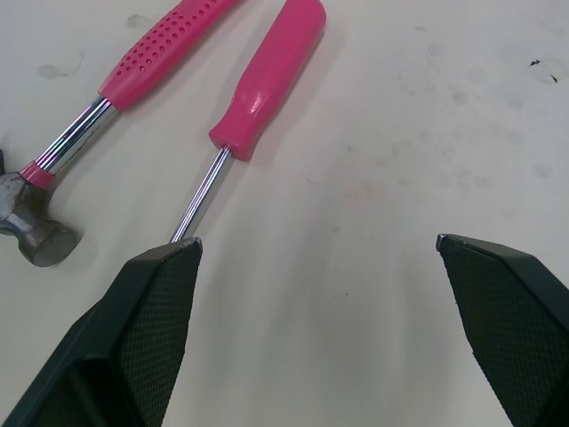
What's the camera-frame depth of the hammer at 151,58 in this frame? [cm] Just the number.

16.6

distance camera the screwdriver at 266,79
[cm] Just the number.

15.5

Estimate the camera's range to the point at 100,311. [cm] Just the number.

6.1

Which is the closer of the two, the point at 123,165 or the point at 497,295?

point at 497,295

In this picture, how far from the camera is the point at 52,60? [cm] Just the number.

18.5

